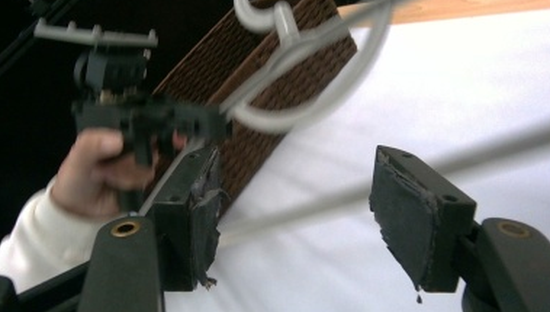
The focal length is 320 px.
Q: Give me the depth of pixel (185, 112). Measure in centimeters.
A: ~23.0 centimeters.
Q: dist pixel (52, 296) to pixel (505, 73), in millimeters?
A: ~369 millimeters.
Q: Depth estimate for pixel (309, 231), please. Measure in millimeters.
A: ~323 millimeters.
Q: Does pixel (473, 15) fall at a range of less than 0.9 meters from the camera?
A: Yes.
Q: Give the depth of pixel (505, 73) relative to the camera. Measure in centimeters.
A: ~29.8 centimeters.
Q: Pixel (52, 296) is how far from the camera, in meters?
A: ~0.062 meters.
